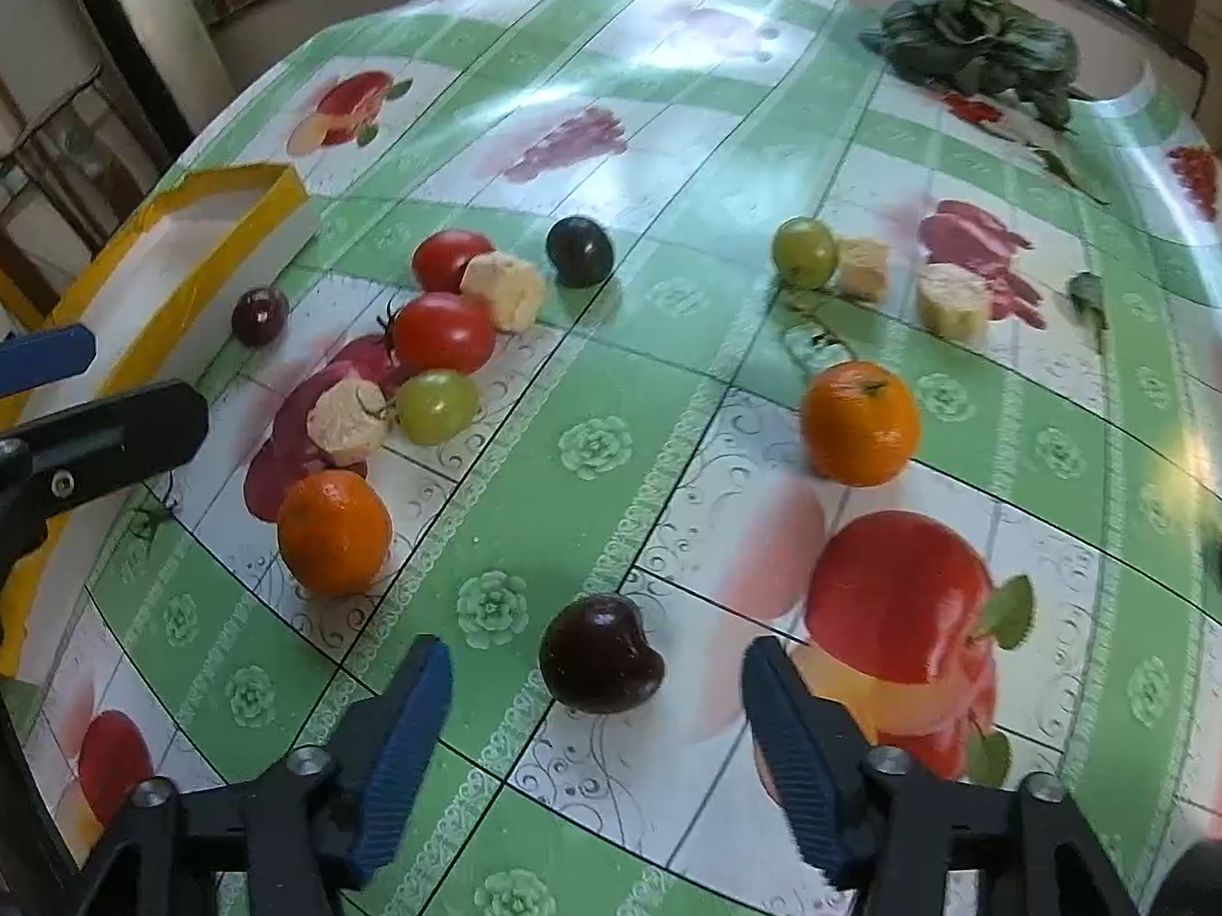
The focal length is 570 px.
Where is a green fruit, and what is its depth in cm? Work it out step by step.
Position in the image: (435, 403)
Endpoints: (399, 421), (477, 388)
Size in the image = √((477 − 399)² + (421 − 388)²) = 85 px
Physical size ≈ 2.7 cm
Depth = focal length × physical size ÷ size in the image = 570 × 2.7 ÷ 85 = 18.1 cm
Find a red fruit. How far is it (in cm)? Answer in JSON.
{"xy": [441, 261], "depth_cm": 19.8}
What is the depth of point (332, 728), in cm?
14.7
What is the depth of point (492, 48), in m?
0.313
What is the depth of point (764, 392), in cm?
17.6
